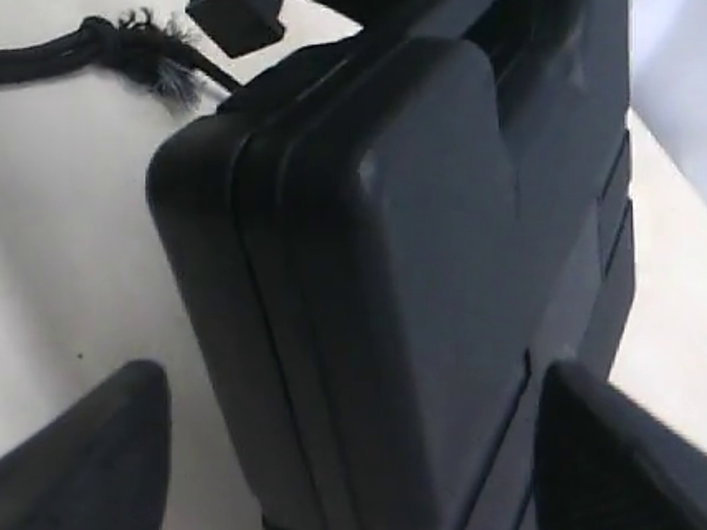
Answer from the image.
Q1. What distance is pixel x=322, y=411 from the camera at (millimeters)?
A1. 194

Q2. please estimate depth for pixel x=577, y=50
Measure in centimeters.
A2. 28.9

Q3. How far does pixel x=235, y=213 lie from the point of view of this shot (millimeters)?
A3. 174

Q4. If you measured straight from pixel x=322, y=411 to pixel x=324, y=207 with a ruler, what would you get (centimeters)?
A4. 5.5

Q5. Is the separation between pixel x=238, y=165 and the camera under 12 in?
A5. Yep.

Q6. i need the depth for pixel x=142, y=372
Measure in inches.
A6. 4.3

